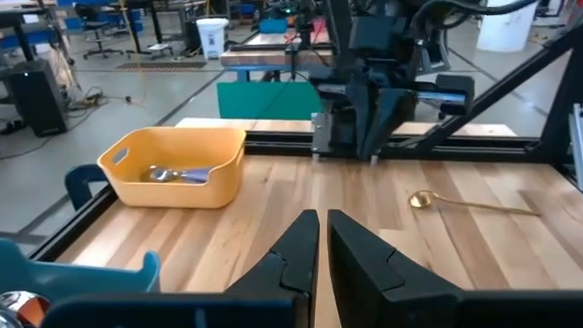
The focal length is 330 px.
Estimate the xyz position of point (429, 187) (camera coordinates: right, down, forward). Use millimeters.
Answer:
(223, 38, 528)

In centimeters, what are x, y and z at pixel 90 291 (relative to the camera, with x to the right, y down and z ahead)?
(-20.7, 13.2, 33.5)

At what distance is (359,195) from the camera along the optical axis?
516 mm

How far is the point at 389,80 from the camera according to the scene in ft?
1.145

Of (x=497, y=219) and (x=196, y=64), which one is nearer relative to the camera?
(x=497, y=219)

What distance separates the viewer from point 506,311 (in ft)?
0.115

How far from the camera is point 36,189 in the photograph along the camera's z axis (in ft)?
7.152

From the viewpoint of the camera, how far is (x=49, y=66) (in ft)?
10.025

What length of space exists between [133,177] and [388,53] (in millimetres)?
441

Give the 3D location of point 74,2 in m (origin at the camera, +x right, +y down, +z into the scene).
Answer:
(-3.187, -2.375, 4.841)

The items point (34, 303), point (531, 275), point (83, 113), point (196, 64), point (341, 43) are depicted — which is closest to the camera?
point (34, 303)

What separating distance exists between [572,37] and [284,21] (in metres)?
1.817

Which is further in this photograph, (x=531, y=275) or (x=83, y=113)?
(x=83, y=113)

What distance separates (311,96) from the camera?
5.034ft

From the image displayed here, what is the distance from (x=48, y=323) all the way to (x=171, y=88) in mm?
4383

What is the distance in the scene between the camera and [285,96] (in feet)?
5.122

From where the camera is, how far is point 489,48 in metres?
4.537

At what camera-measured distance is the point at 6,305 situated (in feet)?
1.071

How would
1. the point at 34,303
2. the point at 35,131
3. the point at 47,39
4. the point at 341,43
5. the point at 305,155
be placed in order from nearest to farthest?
the point at 34,303 → the point at 341,43 → the point at 305,155 → the point at 35,131 → the point at 47,39

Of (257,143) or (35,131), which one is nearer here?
(257,143)

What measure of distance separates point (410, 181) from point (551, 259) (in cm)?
21.3

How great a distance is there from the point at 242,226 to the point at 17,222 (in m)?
2.069

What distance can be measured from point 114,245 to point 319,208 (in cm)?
28.5
